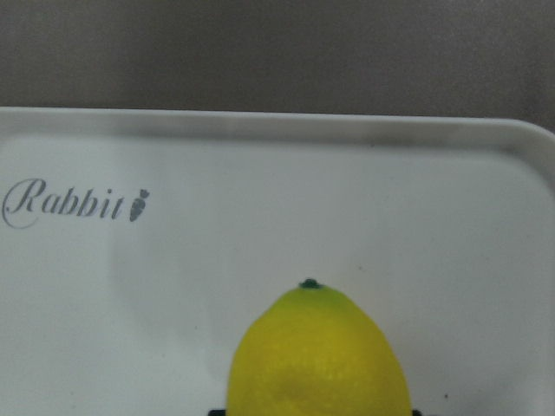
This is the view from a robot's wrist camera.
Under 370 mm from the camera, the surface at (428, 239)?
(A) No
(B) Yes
(B) Yes
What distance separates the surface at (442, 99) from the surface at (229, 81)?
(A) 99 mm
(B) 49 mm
(A) 99 mm
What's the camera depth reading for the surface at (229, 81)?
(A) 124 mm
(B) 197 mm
(B) 197 mm
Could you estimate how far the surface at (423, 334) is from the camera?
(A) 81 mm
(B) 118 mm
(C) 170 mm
(C) 170 mm
